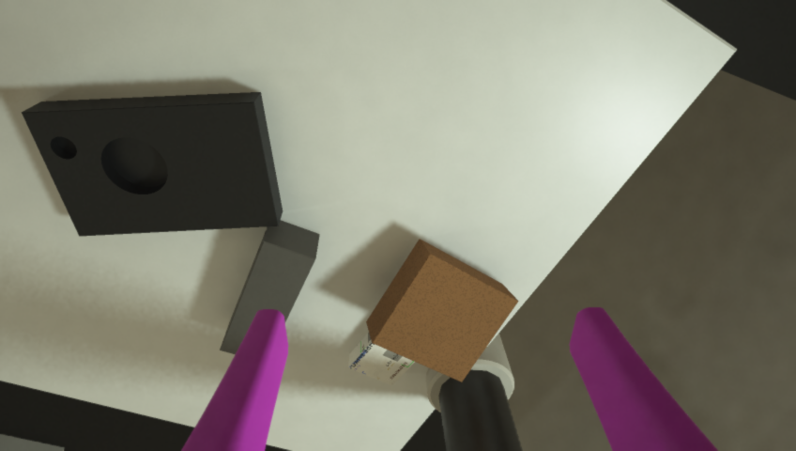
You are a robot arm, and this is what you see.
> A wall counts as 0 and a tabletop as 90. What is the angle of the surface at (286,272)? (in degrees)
about 90°
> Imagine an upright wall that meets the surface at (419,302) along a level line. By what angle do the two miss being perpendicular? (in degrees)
about 16°
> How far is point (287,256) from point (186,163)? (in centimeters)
about 10 centimeters
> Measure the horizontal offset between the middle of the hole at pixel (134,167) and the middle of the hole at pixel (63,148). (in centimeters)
about 5 centimeters
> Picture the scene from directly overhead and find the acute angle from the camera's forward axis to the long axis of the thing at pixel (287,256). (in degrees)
about 31°
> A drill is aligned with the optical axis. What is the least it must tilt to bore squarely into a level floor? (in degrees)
about 32°
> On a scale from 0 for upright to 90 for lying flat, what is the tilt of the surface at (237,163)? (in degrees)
about 90°
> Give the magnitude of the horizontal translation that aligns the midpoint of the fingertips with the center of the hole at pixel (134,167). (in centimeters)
about 19 centimeters
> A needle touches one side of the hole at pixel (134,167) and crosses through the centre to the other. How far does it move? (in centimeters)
about 4 centimeters
